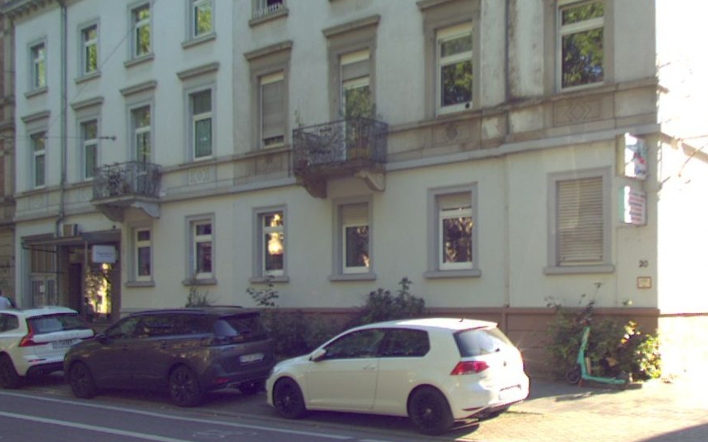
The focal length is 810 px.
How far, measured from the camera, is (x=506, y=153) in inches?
676

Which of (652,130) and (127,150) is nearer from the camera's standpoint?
(652,130)

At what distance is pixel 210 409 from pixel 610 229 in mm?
8157

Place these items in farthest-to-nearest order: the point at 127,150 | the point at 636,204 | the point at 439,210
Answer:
the point at 127,150 → the point at 439,210 → the point at 636,204

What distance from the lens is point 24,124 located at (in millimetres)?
30133

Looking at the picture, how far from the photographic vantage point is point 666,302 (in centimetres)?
1506

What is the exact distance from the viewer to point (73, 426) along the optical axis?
10.6m

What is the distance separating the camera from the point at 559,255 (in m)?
16.3

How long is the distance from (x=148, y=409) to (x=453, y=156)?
333 inches

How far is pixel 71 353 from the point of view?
1524 centimetres

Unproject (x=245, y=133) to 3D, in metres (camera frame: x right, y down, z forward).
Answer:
(-2.97, -2.32, 22.54)

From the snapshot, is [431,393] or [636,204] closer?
[431,393]

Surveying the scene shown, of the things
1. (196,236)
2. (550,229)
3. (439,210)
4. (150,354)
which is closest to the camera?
(150,354)

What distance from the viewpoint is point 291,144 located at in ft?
69.9

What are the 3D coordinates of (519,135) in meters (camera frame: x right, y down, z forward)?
(3.41, -1.71, 16.94)

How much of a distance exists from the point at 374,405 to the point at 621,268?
21.8ft

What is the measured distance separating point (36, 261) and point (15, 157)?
394 cm

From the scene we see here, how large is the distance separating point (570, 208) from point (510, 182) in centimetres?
139

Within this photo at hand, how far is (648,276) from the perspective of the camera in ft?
49.1

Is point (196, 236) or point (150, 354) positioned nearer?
point (150, 354)

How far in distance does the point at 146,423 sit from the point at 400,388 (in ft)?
12.0

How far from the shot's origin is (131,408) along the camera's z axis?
13.6 metres

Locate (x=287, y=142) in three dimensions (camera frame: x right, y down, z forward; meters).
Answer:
(-1.75, -1.97, 21.47)
